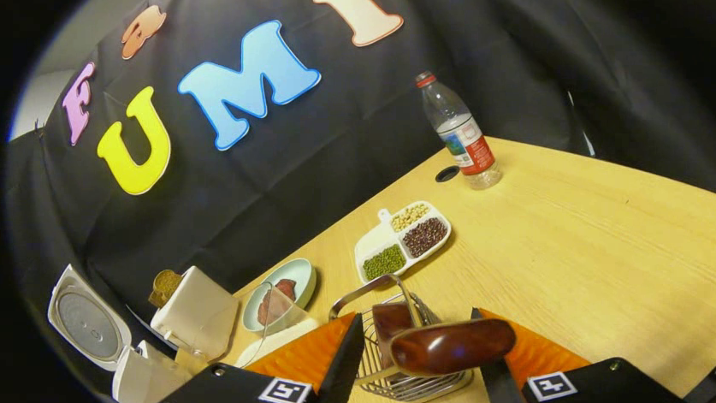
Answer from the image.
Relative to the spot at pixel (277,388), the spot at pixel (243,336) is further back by 41cm.
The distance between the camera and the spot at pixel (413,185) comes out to 60cm.
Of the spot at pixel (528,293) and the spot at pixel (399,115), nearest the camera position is the spot at pixel (528,293).
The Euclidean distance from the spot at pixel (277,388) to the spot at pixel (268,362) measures 3cm.
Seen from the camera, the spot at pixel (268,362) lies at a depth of 10cm.
